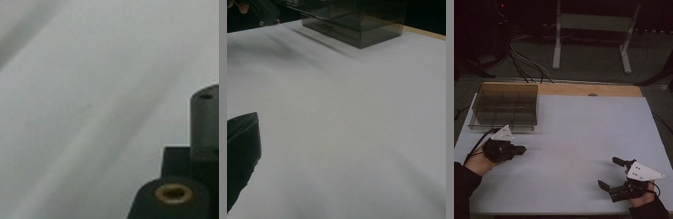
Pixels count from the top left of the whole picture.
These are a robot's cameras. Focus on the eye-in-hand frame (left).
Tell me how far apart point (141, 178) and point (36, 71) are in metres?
0.068

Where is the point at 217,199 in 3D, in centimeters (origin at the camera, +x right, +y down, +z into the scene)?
(1.9, 1.6, 7.8)

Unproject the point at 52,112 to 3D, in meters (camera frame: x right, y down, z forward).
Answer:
(-0.023, 0.001, 0.196)

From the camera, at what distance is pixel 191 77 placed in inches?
7.75

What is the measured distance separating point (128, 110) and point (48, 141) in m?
0.035

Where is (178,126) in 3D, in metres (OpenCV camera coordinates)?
(0.030, 0.007, 0.187)

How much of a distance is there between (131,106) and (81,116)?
0.83 inches

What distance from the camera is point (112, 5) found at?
21.9 cm

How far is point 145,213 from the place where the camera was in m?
0.068

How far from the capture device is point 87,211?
0.573 feet

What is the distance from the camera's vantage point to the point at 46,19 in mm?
219

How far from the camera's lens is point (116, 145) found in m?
0.186

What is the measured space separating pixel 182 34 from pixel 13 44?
3.04 inches

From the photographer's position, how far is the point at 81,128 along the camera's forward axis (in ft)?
0.626

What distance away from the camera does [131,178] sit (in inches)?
7.04

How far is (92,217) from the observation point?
173 millimetres
